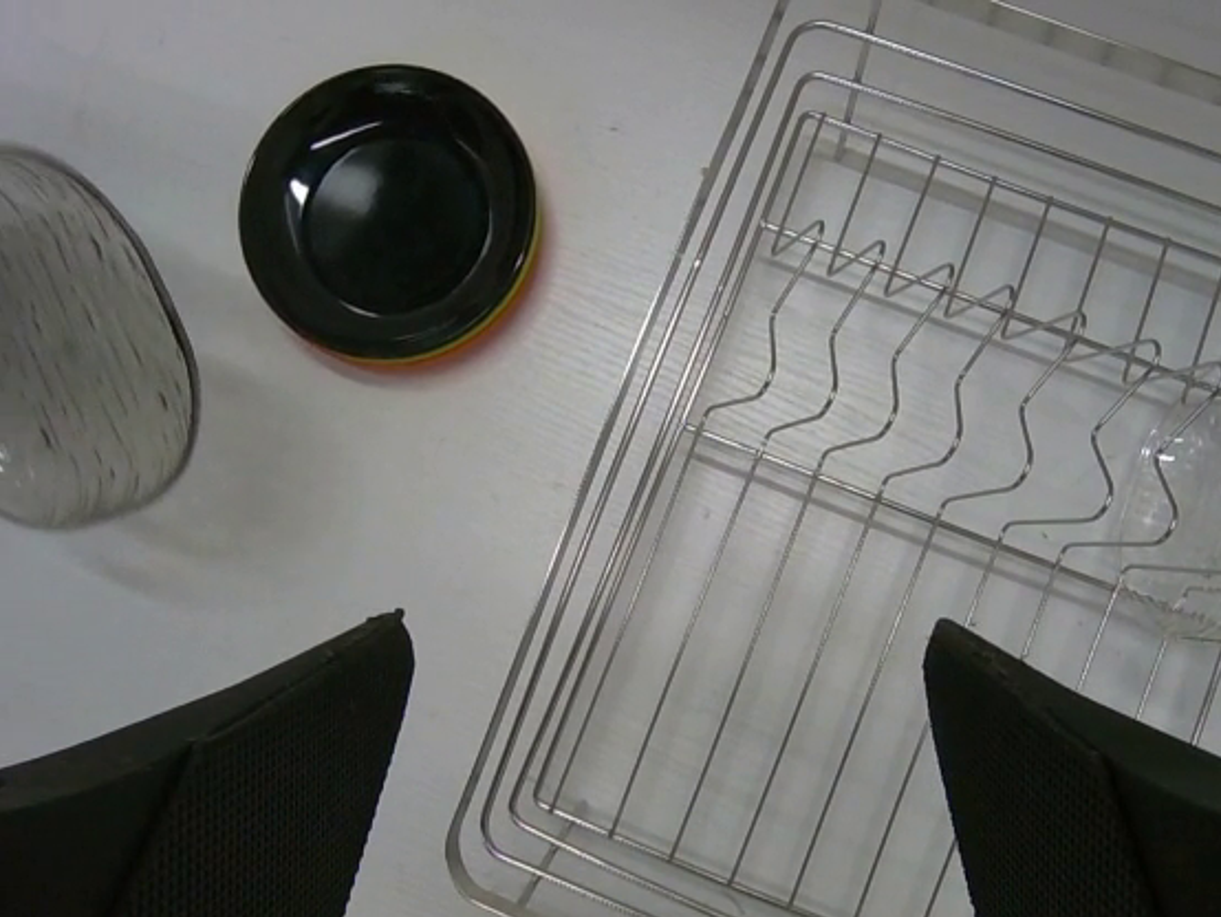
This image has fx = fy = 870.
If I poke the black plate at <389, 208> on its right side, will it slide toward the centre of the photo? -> no
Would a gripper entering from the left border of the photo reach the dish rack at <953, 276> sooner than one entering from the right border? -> no
